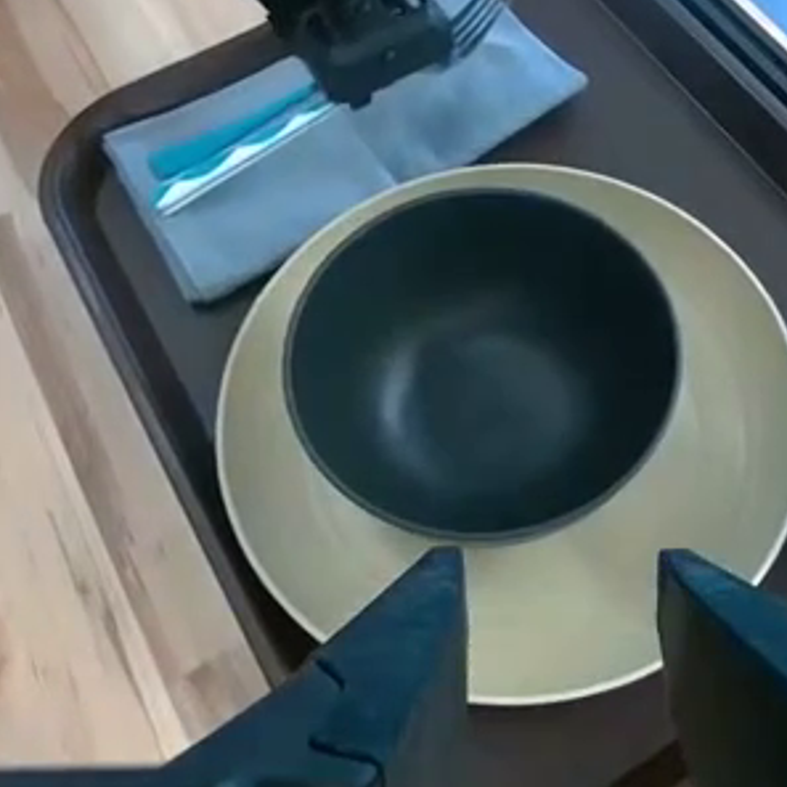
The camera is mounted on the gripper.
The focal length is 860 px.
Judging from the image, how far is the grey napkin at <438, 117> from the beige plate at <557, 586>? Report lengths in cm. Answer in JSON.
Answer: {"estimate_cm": 26.3}
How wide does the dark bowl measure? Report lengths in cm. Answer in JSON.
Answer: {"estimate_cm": 14.8}
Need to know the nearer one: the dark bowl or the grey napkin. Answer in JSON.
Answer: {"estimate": "dark bowl"}
